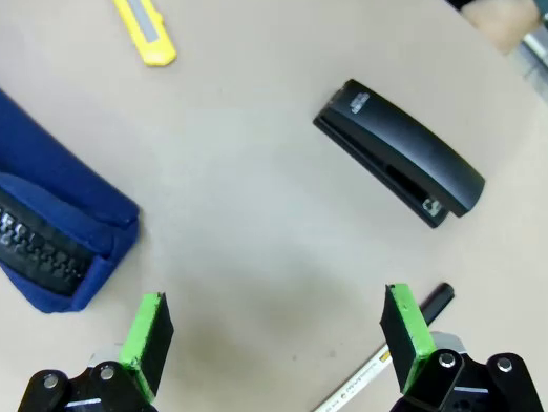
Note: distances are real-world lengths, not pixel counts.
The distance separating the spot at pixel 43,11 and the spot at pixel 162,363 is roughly 10.8 inches.
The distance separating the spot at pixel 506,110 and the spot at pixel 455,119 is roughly 2.6 inches.
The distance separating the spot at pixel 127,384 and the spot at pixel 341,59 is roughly 10.0 inches.
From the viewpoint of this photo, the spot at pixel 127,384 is 3.4 inches away.
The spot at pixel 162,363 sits 4.7 inches from the camera.
